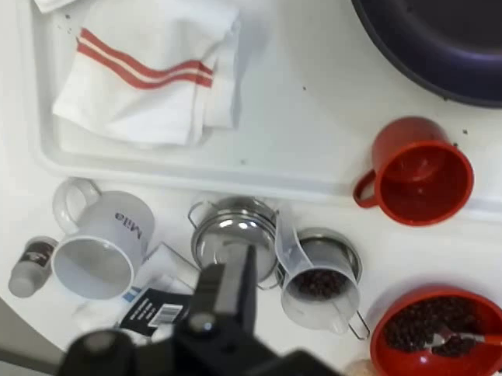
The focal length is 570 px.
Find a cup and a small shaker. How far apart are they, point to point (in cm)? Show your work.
Cup: pixel (420, 175), depth ≈ 60.3 cm
Small shaker: pixel (30, 273), depth ≈ 61.7 cm
Difference in the image plane ≈ 43.2 cm
Depth difference = 61.7 - 60.3 = 1.4 cm
Distance = sqrt(difference in the image plane^2 + depth difference^2) = sqrt(43.2^2 + 1.4^2) = 43.2 cm
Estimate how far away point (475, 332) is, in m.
0.672
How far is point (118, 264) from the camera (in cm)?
60.5
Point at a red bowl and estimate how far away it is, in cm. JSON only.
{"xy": [420, 371], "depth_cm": 71.2}
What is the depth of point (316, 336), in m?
0.724
